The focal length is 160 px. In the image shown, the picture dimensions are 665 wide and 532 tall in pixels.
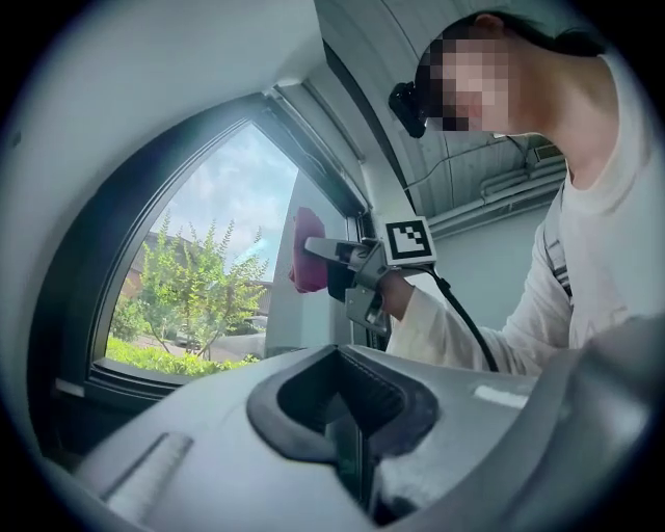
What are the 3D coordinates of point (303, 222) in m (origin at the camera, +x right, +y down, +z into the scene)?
(-0.049, -0.074, 0.260)

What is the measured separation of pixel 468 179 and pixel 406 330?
2.416 metres

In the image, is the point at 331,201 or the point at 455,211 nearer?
the point at 331,201

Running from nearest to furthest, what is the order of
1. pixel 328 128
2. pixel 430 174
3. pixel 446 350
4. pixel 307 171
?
pixel 446 350, pixel 307 171, pixel 328 128, pixel 430 174

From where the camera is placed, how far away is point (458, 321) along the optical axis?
6.70 inches

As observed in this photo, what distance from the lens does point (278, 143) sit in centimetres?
51.0

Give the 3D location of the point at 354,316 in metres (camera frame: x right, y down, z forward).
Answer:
(0.029, 0.067, 0.202)

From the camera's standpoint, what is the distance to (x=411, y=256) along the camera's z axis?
17.6 cm

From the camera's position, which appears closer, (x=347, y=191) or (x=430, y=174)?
(x=347, y=191)

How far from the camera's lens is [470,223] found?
1.749m

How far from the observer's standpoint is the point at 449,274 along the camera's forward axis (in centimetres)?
177.1

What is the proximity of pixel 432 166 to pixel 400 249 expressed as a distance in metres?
1.996

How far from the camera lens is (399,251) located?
0.593 ft

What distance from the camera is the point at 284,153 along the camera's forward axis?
0.554 metres

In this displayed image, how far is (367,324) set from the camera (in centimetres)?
19.4

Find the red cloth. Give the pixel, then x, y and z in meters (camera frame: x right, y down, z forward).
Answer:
(306, 272), at (-0.041, 0.010, 0.239)

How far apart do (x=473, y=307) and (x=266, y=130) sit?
2378 millimetres

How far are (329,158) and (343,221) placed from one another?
355mm
